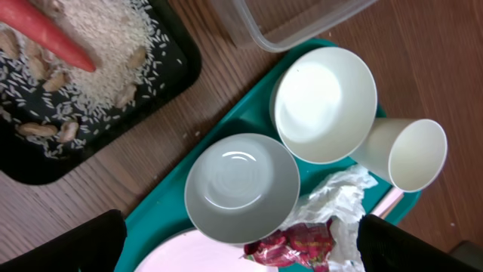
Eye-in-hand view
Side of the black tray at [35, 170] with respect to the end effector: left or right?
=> Left, I think.
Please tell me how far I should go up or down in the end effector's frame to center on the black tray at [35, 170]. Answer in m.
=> The gripper should go 0.05 metres down.
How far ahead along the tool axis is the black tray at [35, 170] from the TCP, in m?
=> Approx. 0.11 metres.
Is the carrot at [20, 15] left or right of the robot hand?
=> Hmm, left.
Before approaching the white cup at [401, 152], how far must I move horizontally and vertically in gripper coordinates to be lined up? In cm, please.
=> You'd move 19 centimetres to the right and 7 centimetres down.
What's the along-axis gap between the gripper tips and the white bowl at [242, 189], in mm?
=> Close to 165 millimetres.
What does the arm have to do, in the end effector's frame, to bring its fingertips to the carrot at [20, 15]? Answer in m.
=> Using the gripper's own axes, the move from the fingertips to the carrot at [20, 15] is 0.16 metres to the left, 0.07 metres up and 0.13 metres forward.
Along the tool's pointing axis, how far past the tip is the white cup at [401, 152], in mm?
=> Roughly 181 millimetres.
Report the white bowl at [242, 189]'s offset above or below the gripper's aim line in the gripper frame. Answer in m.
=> Move the gripper 0.11 metres down.
